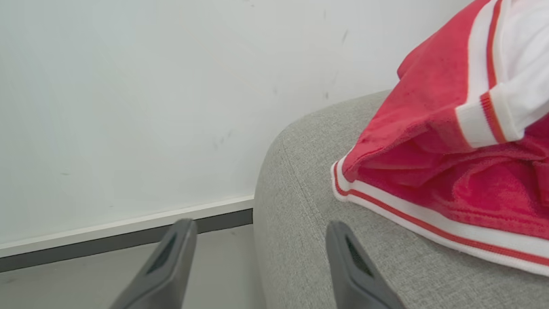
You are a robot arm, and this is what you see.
**Question:** How far away from the viewer does pixel (370, 198) sit, in centimetres?
**Answer:** 20.1 cm

**Question:** How far away from the viewer does pixel (317, 48) sit, in centimetres?
**Answer:** 56.0 cm

**Question:** How far away from the viewer does pixel (108, 119) sit, in centimetres?
**Answer:** 54.4 cm

**Question:** How far away from the viewer does pixel (321, 287) sit, in centimetres?
**Answer:** 19.2 cm

**Question:** How far away from the viewer does pixel (499, 168) sit, in centimetres?
**Answer:** 15.6 cm

